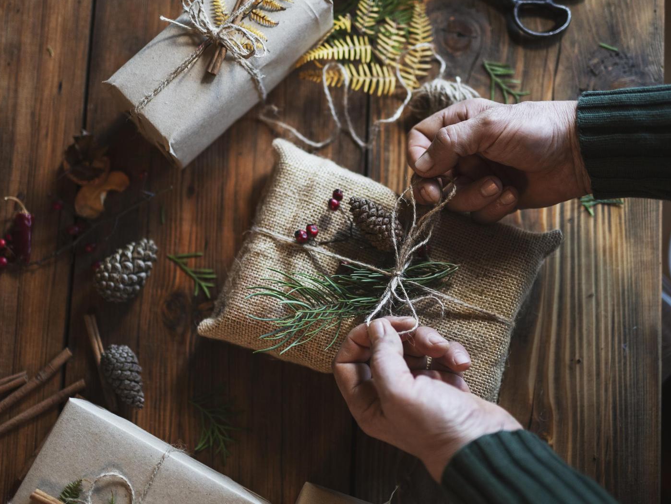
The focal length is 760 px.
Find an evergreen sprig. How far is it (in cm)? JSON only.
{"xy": [335, 299], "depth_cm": 56.3}
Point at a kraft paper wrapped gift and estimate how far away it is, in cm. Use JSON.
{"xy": [231, 85], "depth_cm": 58.3}
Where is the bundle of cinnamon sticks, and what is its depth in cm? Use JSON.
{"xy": [13, 397], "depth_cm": 61.4}
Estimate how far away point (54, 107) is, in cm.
64.2
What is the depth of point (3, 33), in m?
0.65
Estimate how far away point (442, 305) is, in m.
0.55
